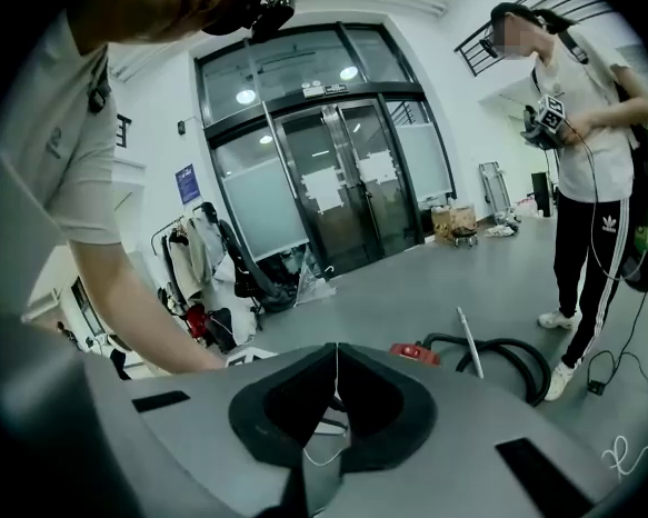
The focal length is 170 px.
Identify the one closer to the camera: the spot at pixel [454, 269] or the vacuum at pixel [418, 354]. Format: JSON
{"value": "vacuum at pixel [418, 354]"}

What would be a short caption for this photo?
Two people working in a room with glass doors

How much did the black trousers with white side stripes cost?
The photo doesn't show what the trousers cost, so I can't tell.

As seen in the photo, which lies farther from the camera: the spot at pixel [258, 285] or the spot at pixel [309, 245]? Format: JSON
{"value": "spot at pixel [309, 245]"}

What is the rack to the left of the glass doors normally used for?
Hanging clothes

